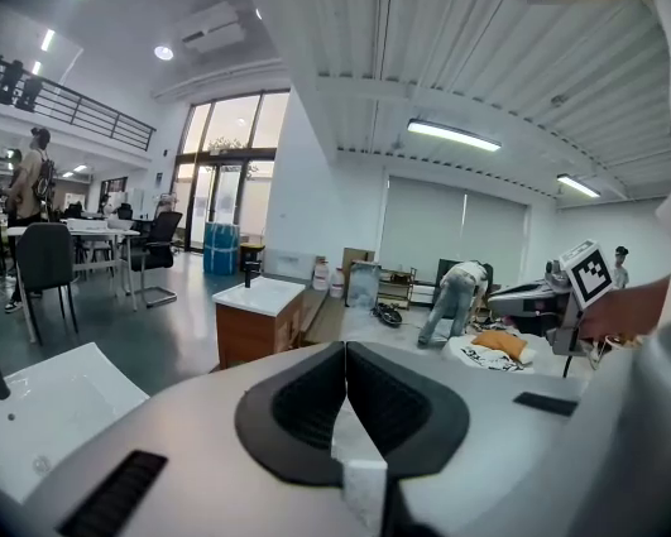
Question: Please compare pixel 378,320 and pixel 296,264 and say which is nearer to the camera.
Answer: pixel 378,320

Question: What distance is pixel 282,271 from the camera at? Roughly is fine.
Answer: ~367 cm

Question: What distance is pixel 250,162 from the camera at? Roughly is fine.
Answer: ~386 cm

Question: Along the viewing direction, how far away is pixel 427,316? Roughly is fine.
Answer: ~315 cm

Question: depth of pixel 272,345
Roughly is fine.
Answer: ~100 cm

